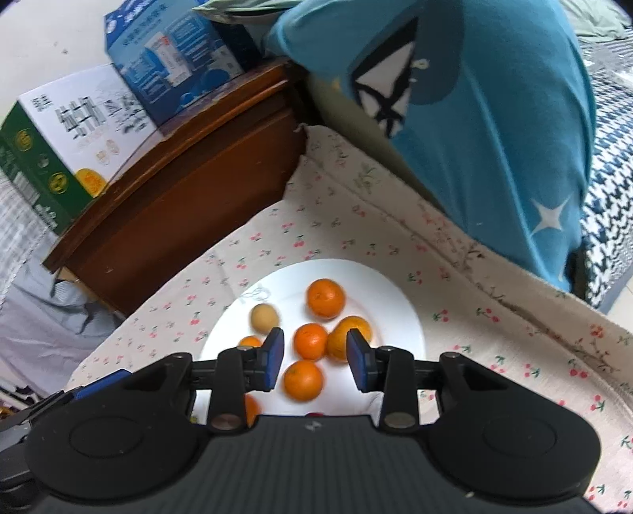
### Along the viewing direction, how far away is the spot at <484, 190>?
Roughly 0.119 meters.

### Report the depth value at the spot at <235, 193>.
Roughly 0.388 meters.

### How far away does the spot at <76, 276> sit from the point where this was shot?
Roughly 0.381 meters.

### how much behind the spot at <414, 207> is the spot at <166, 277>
Roughly 0.242 meters.

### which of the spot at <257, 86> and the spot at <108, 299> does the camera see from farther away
The spot at <108, 299>.

